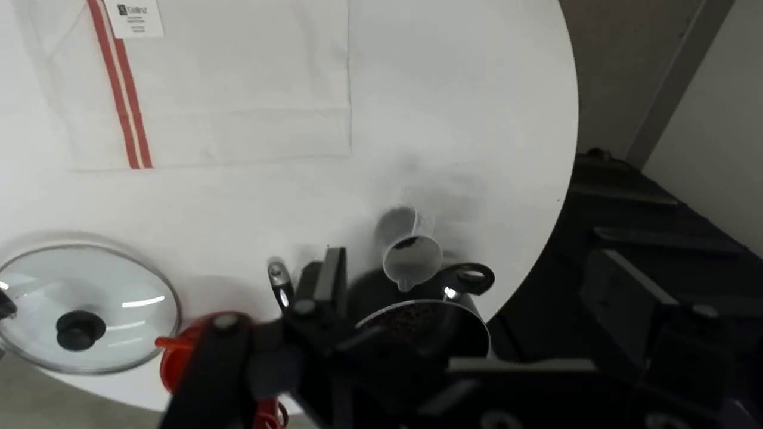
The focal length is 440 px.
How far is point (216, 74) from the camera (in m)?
0.499
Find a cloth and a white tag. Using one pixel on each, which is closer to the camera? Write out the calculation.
Cloth: pixel (223, 93), depth ≈ 51.2 cm
White tag: pixel (128, 18), depth ≈ 45.6 cm
Depths: 45.6 < 51.2
Closer: white tag
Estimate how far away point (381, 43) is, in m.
0.514
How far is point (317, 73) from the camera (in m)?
0.519
